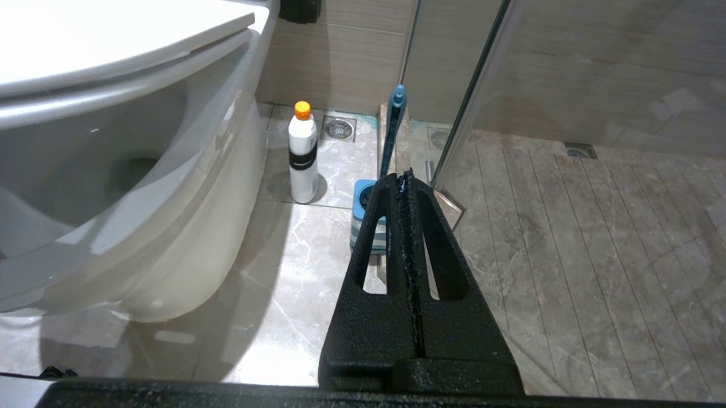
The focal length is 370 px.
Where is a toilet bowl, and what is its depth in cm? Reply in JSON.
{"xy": [113, 226], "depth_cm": 39.0}
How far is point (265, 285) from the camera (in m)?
0.78
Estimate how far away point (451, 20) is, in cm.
85.1
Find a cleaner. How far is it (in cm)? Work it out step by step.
Pixel: (302, 153)
Opposite edges: (288, 152), (316, 152)
Size in pixels = 316 − 288 = 28 px
Actual size ≈ 6.1 cm
Depth = focal length × actual size ÷ size in pixels = 370 × 6.1 ÷ 28 = 80.6 cm
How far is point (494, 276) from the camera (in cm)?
80.2
